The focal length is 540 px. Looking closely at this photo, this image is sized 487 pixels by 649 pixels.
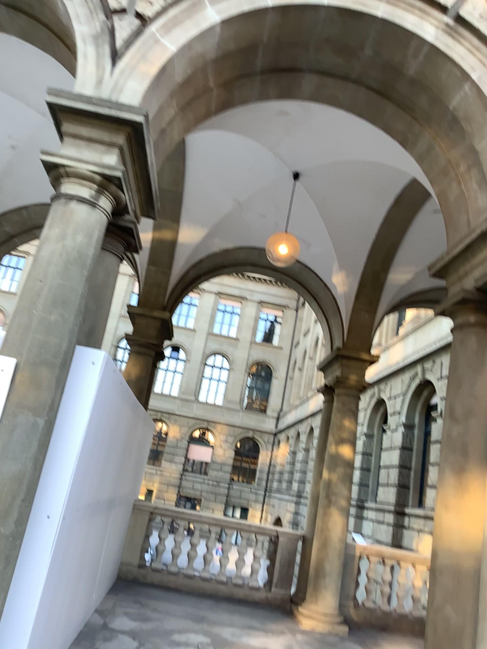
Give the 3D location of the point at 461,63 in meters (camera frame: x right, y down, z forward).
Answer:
(1.54, -1.79, 3.79)

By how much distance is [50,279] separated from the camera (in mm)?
3111

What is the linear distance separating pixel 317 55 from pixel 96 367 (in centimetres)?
296

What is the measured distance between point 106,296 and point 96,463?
4.05 feet

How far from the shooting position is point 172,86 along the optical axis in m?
3.83

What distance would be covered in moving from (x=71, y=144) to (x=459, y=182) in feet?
9.76

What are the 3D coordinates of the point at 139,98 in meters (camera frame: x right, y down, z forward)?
(-0.67, -1.43, 3.52)

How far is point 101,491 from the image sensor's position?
4516 millimetres

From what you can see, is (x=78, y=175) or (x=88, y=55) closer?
(x=78, y=175)

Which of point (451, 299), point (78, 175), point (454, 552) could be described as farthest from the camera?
point (451, 299)

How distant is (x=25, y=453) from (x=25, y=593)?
801mm

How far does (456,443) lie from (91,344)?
2638 mm

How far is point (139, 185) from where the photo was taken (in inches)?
149

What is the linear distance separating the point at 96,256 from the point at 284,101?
7.60 ft

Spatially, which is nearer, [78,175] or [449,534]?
[78,175]

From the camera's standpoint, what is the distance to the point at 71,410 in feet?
10.5

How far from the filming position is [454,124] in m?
4.14

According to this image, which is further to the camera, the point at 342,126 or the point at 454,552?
the point at 342,126

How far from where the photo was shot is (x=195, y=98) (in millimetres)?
4301

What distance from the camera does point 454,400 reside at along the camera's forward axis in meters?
3.90

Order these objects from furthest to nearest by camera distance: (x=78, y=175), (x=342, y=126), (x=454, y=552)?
(x=342, y=126), (x=454, y=552), (x=78, y=175)

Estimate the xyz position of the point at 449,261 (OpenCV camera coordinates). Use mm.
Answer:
(1676, -459, 4379)

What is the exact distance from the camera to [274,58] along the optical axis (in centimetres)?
427
